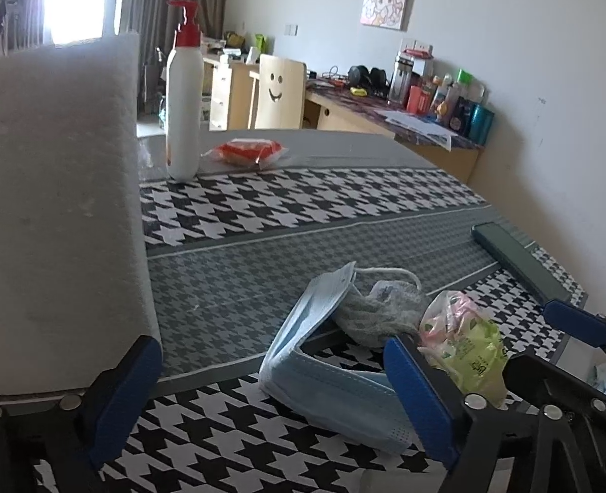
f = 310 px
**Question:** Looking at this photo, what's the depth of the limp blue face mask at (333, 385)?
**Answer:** 12.9 centimetres

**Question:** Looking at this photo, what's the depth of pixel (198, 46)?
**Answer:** 25.2 centimetres

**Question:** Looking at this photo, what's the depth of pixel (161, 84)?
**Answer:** 254.1 centimetres

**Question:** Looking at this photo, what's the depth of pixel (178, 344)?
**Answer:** 16.5 centimetres

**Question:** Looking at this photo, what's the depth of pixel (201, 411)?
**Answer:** 13.7 centimetres

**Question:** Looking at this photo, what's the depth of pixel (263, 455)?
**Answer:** 12.6 centimetres

